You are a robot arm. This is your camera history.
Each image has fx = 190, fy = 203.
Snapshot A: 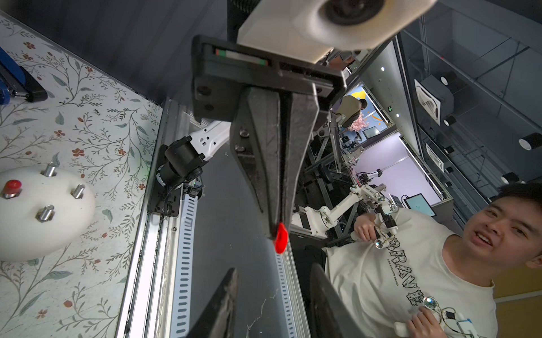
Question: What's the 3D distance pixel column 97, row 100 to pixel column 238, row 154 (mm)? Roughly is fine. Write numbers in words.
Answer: Five hundred forty-three millimetres.

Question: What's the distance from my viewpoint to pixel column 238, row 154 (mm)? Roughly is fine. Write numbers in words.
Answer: One hundred forty-three millimetres.

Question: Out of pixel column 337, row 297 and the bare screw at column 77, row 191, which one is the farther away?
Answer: The bare screw at column 77, row 191.

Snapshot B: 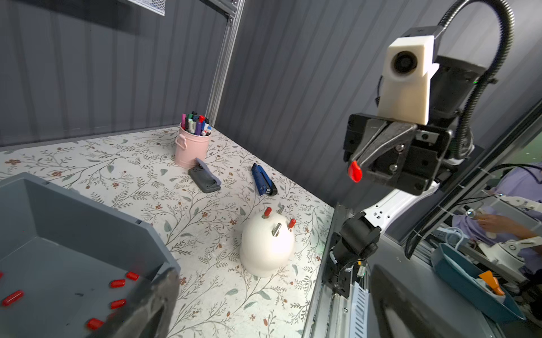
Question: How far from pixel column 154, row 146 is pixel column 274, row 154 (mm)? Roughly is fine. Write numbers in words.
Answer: Four hundred eighty-four millimetres.

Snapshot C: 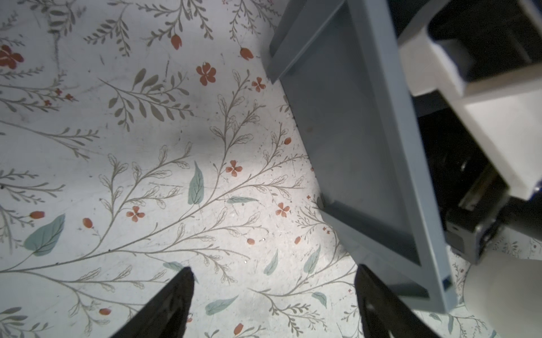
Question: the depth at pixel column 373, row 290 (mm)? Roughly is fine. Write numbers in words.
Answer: Seventy-six millimetres.

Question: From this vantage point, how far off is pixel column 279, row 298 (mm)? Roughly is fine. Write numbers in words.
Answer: Two hundred millimetres.

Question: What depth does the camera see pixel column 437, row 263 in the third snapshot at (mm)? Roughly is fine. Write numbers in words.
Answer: Eighty-seven millimetres.

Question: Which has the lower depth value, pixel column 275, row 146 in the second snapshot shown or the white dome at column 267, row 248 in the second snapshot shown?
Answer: The white dome at column 267, row 248 in the second snapshot shown.

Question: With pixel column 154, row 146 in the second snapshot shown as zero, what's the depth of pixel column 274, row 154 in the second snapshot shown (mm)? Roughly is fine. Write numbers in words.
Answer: Two hundred seventy millimetres.

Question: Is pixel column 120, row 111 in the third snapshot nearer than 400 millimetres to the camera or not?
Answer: Yes.

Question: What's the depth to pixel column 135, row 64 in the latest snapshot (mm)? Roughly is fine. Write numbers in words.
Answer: One hundred forty-nine millimetres.

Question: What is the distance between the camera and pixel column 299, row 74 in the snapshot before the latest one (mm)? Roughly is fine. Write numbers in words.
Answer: Seven hundred fifty millimetres.

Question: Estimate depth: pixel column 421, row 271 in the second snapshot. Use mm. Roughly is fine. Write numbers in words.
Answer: Six hundred sixty-four millimetres.

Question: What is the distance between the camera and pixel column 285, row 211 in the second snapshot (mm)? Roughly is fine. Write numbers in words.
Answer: Six hundred thirty-five millimetres.

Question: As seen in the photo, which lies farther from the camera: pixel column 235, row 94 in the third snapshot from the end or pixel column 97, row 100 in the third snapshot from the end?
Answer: Pixel column 97, row 100 in the third snapshot from the end.

